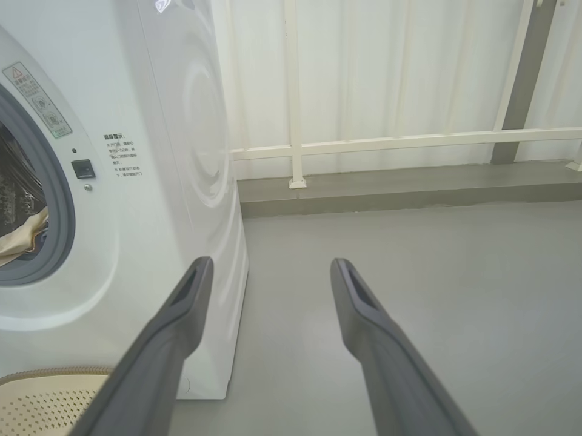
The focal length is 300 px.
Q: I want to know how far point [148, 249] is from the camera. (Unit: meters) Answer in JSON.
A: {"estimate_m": 0.356}
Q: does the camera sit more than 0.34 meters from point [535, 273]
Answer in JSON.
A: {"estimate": true}
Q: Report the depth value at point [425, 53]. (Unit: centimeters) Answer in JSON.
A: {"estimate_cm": 118.9}
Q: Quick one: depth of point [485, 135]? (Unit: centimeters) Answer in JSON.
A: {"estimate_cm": 126.2}
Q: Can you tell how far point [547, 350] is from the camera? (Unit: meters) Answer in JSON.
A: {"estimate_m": 0.615}
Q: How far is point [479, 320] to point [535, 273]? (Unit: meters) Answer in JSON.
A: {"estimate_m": 0.276}
